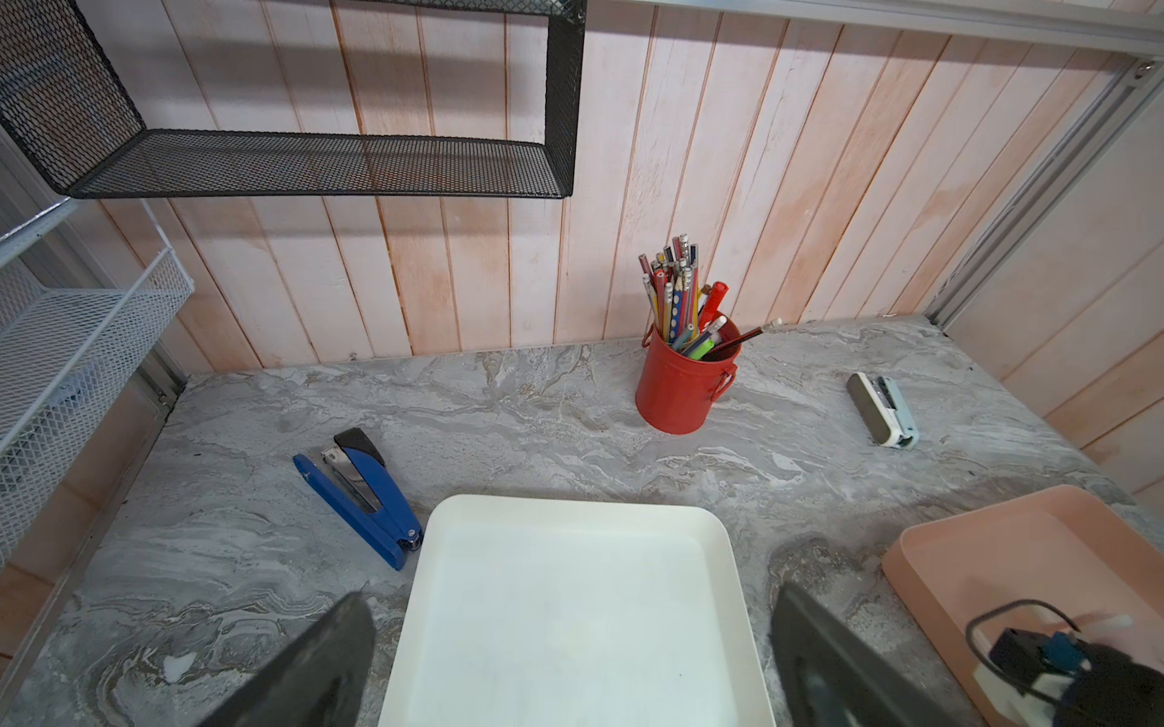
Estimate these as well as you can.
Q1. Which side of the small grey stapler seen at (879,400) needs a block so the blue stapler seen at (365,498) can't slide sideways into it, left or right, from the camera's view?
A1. left

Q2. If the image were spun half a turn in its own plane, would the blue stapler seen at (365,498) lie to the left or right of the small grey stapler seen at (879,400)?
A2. right

